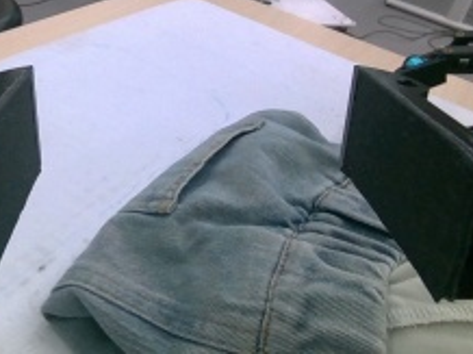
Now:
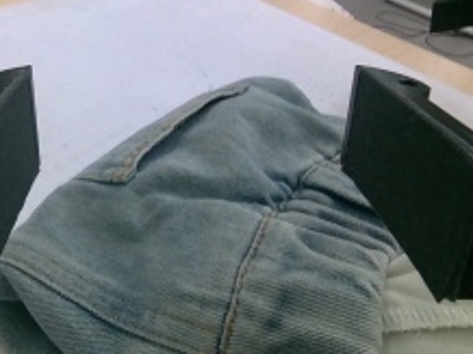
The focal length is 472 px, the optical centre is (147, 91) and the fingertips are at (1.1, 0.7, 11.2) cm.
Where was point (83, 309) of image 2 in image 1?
[144, 321]
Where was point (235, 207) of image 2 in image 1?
[263, 231]
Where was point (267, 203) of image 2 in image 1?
[289, 225]
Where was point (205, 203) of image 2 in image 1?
[237, 228]
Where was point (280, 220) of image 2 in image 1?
[301, 240]
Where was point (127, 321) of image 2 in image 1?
[181, 329]
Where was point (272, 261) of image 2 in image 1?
[296, 275]
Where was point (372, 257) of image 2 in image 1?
[376, 268]
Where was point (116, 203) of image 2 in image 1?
[162, 231]
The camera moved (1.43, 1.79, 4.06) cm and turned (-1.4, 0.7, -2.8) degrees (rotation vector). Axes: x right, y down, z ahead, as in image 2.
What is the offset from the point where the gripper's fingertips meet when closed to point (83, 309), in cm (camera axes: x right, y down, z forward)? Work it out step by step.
Match in image 1: (144, 321)
Lens distortion: small
Without the rotation = (144, 321) rotated by (1.4, -0.7, 2.8) degrees = (127, 306)
Shift in x = 127 - 83 = 44 px
Pixels from centre = 127 - 147 = -20 px
Depth = (focal length * move right - pixels from centre * move ahead) / shift = (472 * 1.43 - (-20) * 4.06) / 44 = (674.96 - (-81.2)) / 44 = 756.16 / 44 = 17.2 cm
Right of the camera = (x - centre x) * depth / focal length = (83 - 147) * 17.2 / 472 = -2.3 cm
Down from the camera = (y - centre y) * depth / focal length = (309 - 91) * 17.2 / 472 = 7.9 cm
Offset = (right, down, depth) - fingertips = (-2.3, 7.9, 17.2) - (1.1, 0.7, 11.2) = (-3.4, 7.2, 6.0) cm
If I closed now, would that point be between the fingertips? no
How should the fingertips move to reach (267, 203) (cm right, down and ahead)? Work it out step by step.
Match in image 1: (289, 225)
Lens distortion: small, but there's too little parallax to triangulate reliably
Depth by eye ≈ 18.8 cm
Right of the camera = (x - centre x) * depth / focal length = (267 - 147) * 18.8 / 472 = 4.8 cm
Down from the camera = (y - centre y) * depth / focal length = (203 - 91) * 18.8 / 472 = 4.5 cm
Offset = (right, down, depth) - fingertips = (4.8, 4.5, 18.8) - (1.1, 0.7, 11.2) = (3.7, 3.8, 7.6) cm
If I closed now, would that point be between the fingertips? no
